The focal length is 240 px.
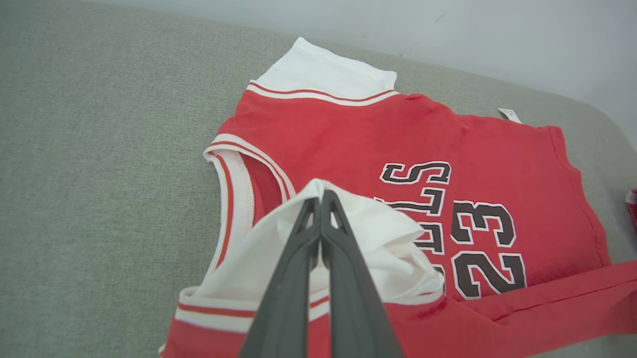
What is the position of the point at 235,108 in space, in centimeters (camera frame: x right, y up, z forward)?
(-7.3, 5.7, 21.8)

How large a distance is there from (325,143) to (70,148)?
193 millimetres

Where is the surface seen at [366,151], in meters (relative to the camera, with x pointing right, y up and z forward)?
(0.044, 0.018, 0.221)

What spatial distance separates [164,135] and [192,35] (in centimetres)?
13.7

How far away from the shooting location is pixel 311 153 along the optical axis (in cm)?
20.6

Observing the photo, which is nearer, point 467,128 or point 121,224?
point 121,224

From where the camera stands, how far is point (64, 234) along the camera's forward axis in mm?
148

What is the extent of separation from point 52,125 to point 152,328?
17.1cm

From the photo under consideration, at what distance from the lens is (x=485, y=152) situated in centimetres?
26.3

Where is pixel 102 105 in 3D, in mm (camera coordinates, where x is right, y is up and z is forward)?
(-175, 54, 192)

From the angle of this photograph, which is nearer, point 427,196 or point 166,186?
point 166,186

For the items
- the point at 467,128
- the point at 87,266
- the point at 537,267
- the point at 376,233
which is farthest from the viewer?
the point at 467,128

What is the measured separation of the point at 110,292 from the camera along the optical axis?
14.2 cm

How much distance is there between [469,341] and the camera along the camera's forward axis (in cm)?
15.5

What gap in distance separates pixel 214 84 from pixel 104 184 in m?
0.121

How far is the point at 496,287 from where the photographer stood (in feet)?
0.650

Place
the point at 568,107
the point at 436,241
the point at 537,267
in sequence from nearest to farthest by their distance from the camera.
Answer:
the point at 436,241 < the point at 537,267 < the point at 568,107

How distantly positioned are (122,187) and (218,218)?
0.070 meters

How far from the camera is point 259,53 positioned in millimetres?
265

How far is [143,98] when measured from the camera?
0.203m

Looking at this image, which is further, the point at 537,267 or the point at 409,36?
the point at 409,36

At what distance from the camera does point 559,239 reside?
0.239 metres
